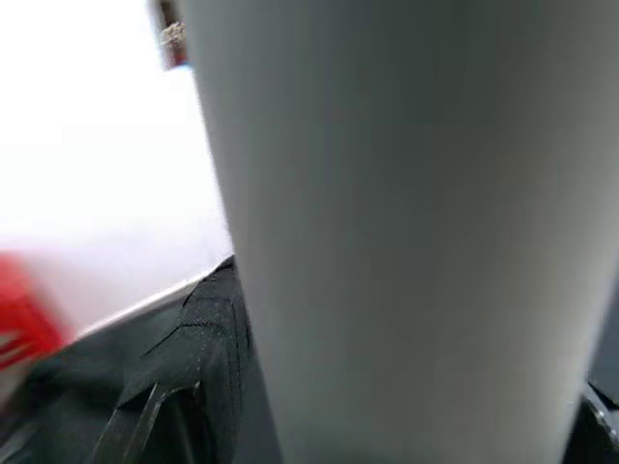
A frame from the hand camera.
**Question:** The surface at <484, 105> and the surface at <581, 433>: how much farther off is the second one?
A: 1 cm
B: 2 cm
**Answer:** B

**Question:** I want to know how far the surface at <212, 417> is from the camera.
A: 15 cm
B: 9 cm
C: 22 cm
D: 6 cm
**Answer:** D

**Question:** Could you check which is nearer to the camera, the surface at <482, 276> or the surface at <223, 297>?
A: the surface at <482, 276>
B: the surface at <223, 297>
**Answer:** A

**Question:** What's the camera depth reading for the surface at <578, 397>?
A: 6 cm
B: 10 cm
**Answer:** A

